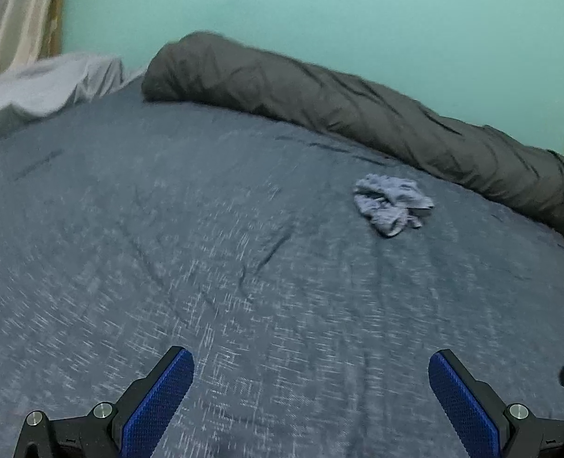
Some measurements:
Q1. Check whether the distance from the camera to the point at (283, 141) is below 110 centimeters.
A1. yes

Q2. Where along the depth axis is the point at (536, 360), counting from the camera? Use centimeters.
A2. 25.2 centimeters

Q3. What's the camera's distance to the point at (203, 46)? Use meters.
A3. 0.743 meters

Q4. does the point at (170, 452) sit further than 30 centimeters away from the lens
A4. no

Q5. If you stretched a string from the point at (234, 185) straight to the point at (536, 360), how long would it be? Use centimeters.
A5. 54.6 centimeters

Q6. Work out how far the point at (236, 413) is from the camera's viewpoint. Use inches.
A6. 7.2 inches

